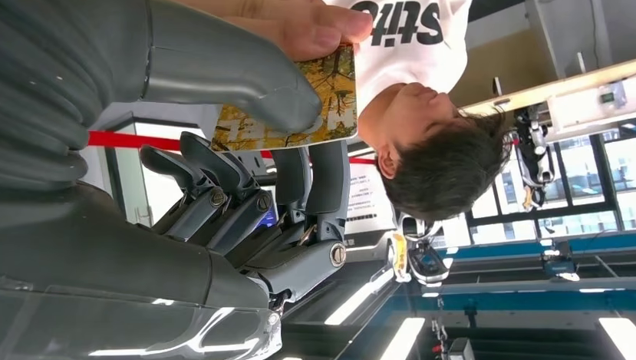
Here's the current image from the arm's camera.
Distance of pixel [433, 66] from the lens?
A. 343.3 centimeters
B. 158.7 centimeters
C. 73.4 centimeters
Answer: C.
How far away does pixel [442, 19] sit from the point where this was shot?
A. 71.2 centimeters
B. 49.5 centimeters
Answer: A.
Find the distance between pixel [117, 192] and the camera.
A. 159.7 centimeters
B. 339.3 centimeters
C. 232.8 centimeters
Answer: B.
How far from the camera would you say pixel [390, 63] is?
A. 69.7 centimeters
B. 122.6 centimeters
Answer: A.
